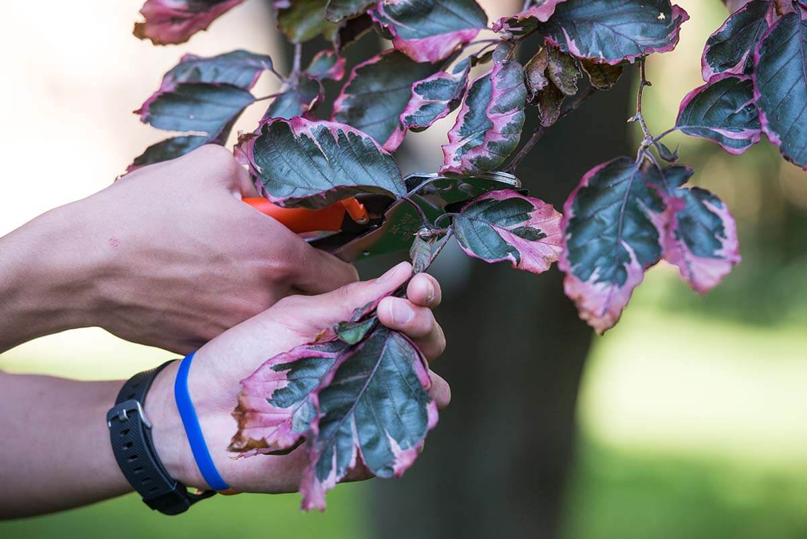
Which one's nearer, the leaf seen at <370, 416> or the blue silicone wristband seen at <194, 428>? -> the leaf
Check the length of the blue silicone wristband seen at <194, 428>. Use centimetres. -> 6.8 centimetres
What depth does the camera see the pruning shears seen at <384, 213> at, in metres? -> 0.562 metres
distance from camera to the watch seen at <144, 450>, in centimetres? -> 62.5 centimetres
